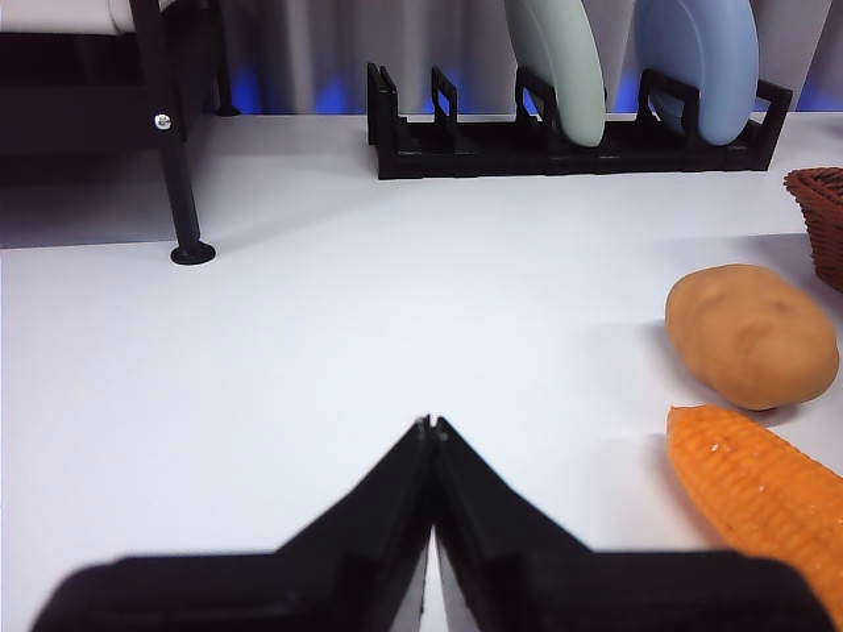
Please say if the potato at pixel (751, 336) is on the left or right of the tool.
Right
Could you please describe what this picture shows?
A black gripper reaches over a white tabletop with a potato, an orange corn cob and part of a brown woven basket on the right, while a black rack holding pale green and blue plates and part of a dark-legged stand are at the back.
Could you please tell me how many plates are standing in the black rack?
Two plates.
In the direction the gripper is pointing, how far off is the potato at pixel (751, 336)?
~0.129 metres
